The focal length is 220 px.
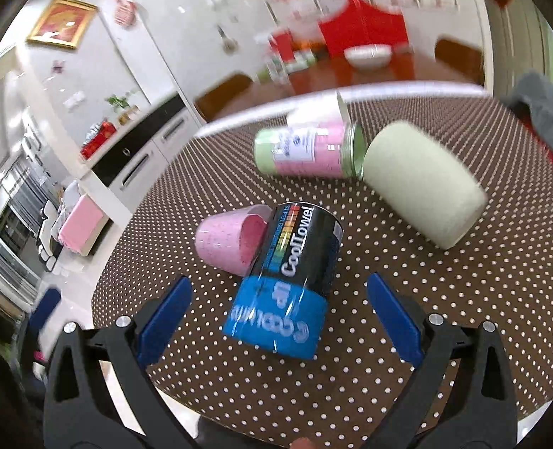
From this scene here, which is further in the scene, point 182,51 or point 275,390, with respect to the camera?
point 182,51

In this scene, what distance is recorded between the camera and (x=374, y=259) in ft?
0.601

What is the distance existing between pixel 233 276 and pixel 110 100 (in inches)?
60.73

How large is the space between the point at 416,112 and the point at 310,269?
357 millimetres

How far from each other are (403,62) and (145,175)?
1.409m

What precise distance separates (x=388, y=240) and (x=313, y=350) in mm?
124

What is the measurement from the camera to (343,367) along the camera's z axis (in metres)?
0.136

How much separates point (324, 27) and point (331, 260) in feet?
3.578

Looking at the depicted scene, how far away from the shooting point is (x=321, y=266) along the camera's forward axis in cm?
14.1

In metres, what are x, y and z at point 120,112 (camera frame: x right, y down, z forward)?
(-1.088, -0.753, 1.080)

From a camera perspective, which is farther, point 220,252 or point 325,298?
point 220,252

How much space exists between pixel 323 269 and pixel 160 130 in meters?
1.472

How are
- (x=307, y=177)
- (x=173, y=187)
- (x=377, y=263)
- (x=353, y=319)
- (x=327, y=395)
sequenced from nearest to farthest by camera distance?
(x=327, y=395) → (x=353, y=319) → (x=377, y=263) → (x=307, y=177) → (x=173, y=187)

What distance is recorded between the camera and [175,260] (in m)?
0.281

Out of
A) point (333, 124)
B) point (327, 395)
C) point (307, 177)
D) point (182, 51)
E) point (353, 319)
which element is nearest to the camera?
point (327, 395)

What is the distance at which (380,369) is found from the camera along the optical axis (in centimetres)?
12.4

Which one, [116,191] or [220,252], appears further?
[116,191]

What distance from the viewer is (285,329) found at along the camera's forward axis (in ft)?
0.380

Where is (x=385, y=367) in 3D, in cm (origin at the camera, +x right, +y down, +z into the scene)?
(8.0, 10.8, 12.3)

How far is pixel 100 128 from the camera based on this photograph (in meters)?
0.880

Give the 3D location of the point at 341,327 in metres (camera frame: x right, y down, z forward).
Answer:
(0.052, 0.084, 0.158)

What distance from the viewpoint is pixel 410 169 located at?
0.473 ft

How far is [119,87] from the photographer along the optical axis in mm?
1103
